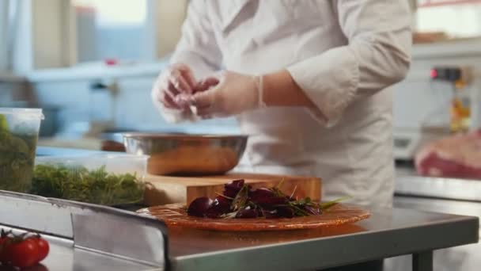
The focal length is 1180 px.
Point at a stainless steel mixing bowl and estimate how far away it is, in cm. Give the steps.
Location: (187, 152)
Edge pixels: (125, 147), (242, 154)
Apparent size = √((242 − 125)² + (154 − 147)²) = 117 px
Physical size ≈ 21.2 cm
Depth = focal length × physical size / apparent size = 1180 × 21.2 / 117 = 213.8 cm
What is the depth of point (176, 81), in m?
2.253
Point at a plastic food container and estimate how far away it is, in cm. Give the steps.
Location: (92, 178)
Edge pixels: (33, 177), (143, 179)
Apparent size = √((143 − 33)² + (179 − 177)²) = 110 px
Physical size ≈ 18.1 cm
Depth = focal length × physical size / apparent size = 1180 × 18.1 / 110 = 194.2 cm
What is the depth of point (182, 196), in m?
1.939
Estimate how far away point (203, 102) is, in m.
2.141
